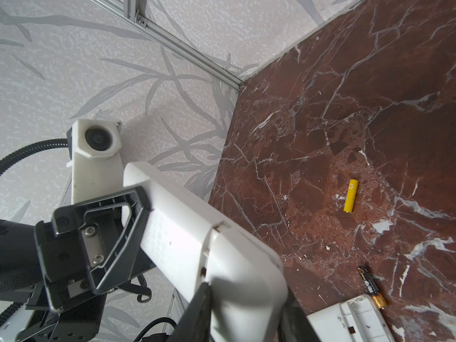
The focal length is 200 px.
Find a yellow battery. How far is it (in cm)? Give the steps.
Position in the image: (350, 195)
Opposite edges: (347, 212), (354, 179)
Apparent size = √((354 - 347)² + (212 - 179)²) = 34 px
Physical size ≈ 4.4 cm
Distance = focal length × physical size / apparent size = 200 × 4.4 / 34 = 25.9 cm
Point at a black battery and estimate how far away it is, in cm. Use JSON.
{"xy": [371, 286], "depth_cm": 22.7}
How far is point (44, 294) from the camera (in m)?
0.193
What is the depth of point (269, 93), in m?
0.553
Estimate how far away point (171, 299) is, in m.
0.747
